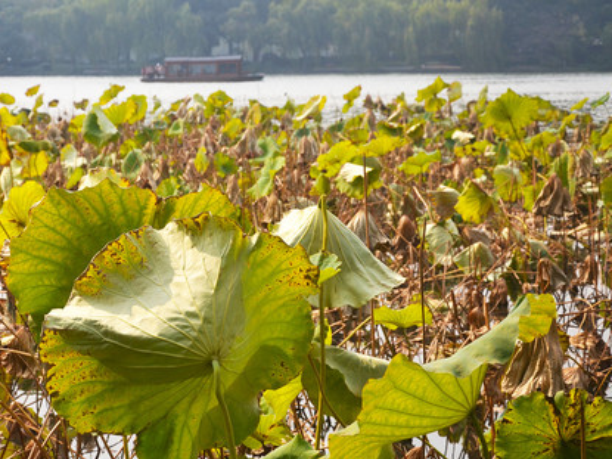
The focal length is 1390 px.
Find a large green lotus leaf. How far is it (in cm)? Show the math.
Location: (180, 335)
Edges: (59, 409), (307, 259)
Apparent span = √((307 − 59)² + (409 − 259)²) = 290 px
Actual span ≈ 45.1 cm
Distance = focal length × actual span ÷ apparent span = 1390 × 45.1 ÷ 290 = 216.2 cm
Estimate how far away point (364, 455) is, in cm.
246.1
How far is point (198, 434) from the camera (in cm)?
227.2
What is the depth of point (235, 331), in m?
2.14
